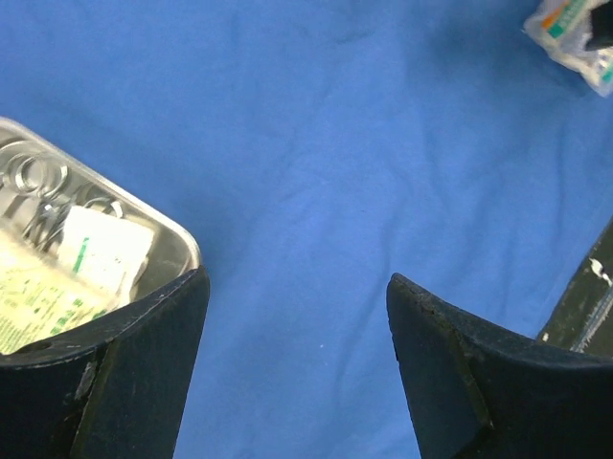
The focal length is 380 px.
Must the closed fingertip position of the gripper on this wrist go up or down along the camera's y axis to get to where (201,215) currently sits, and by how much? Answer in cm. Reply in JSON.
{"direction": "up", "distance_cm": 3.1}

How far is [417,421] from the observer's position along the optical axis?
109 mm

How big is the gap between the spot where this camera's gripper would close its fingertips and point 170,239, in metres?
0.149

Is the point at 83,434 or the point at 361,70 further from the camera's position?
the point at 361,70

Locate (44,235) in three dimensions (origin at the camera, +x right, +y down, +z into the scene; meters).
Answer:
(-0.168, 0.002, 0.245)

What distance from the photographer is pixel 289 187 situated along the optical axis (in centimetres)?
28.6

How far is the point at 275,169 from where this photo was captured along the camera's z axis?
0.923 feet

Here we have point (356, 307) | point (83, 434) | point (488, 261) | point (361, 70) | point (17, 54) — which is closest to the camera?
point (83, 434)

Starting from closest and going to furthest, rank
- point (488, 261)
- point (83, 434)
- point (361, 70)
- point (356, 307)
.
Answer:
1. point (83, 434)
2. point (361, 70)
3. point (356, 307)
4. point (488, 261)

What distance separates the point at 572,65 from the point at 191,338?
37.6 cm

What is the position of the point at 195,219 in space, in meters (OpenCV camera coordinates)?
(-0.075, -0.009, 0.273)

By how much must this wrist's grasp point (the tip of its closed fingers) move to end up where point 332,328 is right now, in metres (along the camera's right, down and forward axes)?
(0.029, 0.061, 0.159)

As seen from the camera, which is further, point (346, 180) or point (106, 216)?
point (346, 180)

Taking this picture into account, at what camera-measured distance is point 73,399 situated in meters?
0.062

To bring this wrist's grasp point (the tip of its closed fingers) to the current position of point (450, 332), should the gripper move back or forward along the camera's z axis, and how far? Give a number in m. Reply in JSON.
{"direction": "back", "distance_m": 0.064}

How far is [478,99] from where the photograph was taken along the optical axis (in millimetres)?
313

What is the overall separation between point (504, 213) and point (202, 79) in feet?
0.908

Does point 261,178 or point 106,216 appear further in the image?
point 261,178

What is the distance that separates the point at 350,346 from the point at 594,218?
272 mm

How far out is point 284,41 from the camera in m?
0.271

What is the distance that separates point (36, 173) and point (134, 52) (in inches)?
4.05

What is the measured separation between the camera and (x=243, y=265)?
0.935ft

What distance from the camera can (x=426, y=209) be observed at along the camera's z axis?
31.5 centimetres

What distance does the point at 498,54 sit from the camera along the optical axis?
0.311 meters

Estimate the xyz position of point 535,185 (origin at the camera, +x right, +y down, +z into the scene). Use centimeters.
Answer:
(21.5, -4.3, 33.8)

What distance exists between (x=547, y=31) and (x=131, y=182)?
348 millimetres

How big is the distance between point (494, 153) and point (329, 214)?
0.518 feet
